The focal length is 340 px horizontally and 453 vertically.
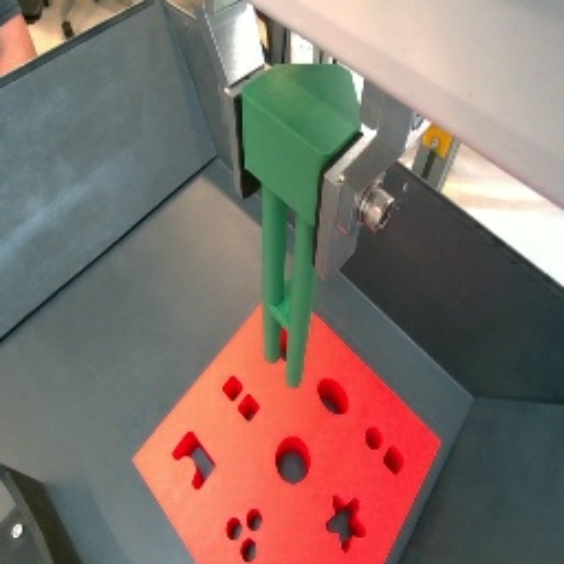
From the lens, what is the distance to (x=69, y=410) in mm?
422

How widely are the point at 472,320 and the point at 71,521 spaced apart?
0.475 metres

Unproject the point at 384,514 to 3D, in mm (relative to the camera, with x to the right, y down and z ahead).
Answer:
(106, 170, 333)

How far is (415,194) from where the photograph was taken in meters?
0.367

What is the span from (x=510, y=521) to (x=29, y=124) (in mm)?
664

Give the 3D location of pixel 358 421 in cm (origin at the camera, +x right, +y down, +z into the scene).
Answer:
(8.9, 11.3, 37.0)

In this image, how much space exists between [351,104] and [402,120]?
3.5cm

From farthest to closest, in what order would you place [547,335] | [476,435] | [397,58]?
[476,435]
[547,335]
[397,58]

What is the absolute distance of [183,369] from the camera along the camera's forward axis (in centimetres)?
44.6

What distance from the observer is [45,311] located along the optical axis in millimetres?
480

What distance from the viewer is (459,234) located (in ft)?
1.160

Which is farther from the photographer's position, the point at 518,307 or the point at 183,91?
the point at 183,91

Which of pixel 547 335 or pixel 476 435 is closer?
pixel 547 335

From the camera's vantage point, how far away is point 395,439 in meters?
0.363

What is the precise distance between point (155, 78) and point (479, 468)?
1.959 ft

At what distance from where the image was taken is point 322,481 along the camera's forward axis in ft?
1.131

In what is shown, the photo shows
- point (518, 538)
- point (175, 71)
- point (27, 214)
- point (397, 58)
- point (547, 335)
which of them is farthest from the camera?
point (175, 71)

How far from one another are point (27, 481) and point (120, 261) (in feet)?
0.796

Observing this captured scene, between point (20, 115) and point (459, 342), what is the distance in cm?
61.1

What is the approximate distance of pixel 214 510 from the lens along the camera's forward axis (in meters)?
0.333

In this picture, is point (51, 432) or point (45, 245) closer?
point (51, 432)

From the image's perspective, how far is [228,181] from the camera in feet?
1.929

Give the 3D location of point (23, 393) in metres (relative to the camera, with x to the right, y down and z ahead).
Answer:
(-0.319, 0.106, 0.430)
